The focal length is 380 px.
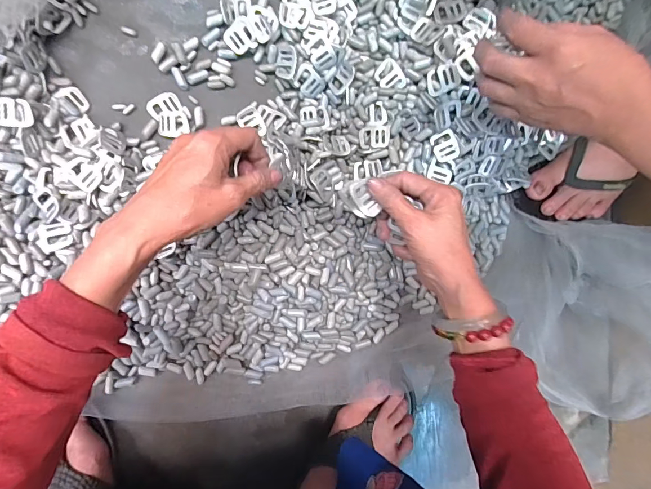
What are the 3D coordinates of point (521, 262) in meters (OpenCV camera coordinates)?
(0.246, 0.023, 0.478)

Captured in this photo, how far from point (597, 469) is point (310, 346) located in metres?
0.456

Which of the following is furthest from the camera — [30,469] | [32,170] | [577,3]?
[577,3]

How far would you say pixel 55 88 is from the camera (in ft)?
1.256

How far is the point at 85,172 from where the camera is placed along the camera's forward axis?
0.375 m

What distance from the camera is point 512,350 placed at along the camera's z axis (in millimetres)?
299

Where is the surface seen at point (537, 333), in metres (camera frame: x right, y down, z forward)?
(0.271, 0.113, 0.486)

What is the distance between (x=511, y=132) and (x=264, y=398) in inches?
15.80

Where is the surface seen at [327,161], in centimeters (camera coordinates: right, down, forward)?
(0.2, -9.2, 42.0)

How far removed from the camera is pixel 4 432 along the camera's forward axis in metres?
0.206

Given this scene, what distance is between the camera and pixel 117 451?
16.57 inches

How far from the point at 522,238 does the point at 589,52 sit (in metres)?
0.246

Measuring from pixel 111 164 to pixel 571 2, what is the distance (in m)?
0.526

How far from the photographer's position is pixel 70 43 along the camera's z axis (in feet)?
1.270

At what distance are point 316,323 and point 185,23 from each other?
35.0 cm

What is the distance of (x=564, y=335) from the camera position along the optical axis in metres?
0.488

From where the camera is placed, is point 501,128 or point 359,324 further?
point 359,324

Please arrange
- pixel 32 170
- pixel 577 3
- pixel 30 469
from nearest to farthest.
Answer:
pixel 30 469
pixel 32 170
pixel 577 3

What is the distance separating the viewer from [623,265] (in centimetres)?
42.6

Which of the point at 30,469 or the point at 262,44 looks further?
the point at 262,44

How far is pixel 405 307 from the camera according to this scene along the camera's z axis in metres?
0.470

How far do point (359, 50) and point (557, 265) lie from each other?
349mm

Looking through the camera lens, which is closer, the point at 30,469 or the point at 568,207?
the point at 30,469
